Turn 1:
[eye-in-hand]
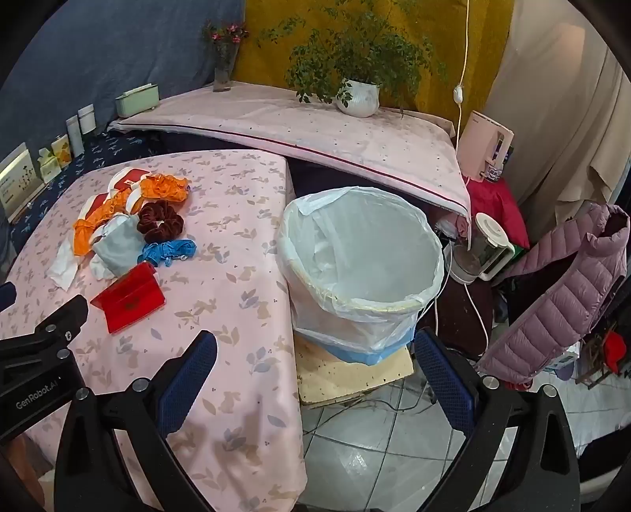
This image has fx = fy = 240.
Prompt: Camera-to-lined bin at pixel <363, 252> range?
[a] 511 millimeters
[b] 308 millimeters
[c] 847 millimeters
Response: a

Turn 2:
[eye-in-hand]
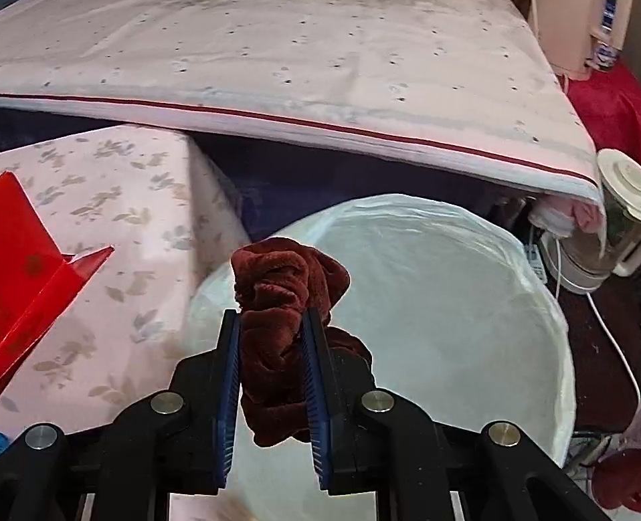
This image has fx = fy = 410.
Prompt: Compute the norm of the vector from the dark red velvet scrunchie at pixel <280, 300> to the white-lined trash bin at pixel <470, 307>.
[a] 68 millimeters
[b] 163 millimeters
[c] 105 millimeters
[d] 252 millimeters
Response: d

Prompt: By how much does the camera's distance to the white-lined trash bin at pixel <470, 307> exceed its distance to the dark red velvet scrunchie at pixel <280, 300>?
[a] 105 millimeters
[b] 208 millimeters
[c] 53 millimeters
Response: b

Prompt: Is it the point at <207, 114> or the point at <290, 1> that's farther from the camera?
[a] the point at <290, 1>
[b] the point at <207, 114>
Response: a

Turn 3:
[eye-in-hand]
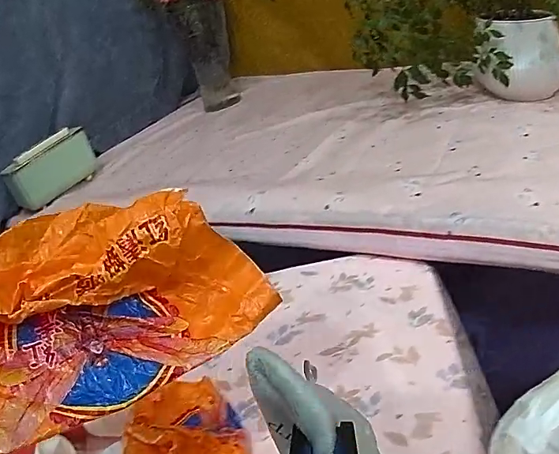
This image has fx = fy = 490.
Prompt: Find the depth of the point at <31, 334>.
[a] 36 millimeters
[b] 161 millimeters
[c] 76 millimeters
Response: b

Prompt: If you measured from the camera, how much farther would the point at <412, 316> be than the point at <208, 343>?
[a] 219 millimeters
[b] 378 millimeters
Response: a

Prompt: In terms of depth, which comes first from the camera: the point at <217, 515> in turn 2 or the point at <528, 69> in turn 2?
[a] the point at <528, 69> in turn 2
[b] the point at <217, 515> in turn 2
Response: b

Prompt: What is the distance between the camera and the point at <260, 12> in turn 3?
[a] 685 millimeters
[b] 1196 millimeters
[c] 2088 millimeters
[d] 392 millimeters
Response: b

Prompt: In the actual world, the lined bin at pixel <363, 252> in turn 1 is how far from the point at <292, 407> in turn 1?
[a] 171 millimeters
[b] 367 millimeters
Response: b

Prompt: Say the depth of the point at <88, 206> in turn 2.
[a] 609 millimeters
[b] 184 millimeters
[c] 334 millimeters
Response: c

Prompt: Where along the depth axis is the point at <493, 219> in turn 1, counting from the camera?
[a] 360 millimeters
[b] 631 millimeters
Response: b

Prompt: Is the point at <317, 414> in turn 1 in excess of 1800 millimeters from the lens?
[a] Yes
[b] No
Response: b

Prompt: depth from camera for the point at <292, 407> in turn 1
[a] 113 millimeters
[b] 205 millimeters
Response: b

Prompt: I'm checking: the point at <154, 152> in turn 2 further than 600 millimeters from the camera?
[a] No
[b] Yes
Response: a

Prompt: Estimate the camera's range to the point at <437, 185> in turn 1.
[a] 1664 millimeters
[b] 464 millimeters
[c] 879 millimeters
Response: b

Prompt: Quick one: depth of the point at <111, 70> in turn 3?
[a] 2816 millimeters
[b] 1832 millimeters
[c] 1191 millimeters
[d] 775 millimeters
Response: c

